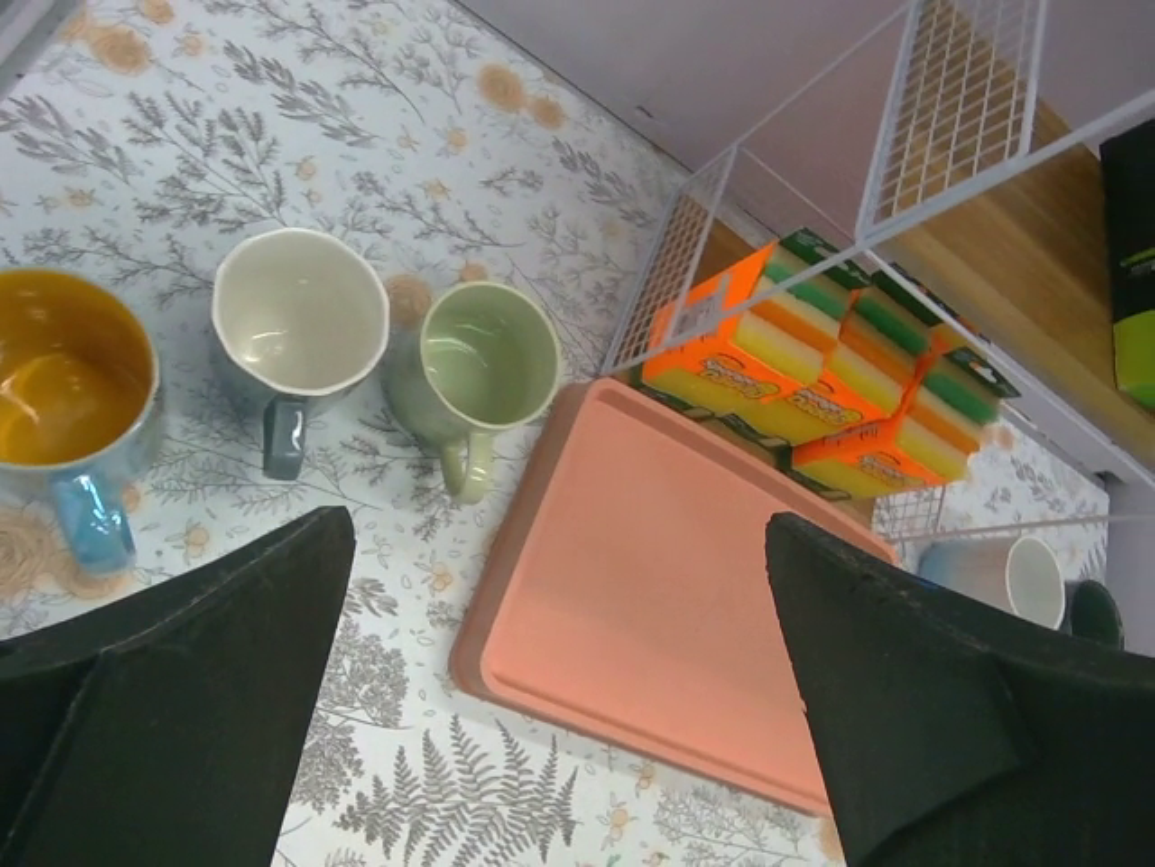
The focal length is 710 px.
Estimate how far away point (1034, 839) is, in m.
0.068
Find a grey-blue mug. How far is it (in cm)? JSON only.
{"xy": [78, 356], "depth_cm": 37.1}
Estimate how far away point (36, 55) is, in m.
0.402
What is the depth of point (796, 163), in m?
0.597
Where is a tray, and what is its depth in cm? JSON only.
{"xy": [619, 624], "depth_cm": 49.3}
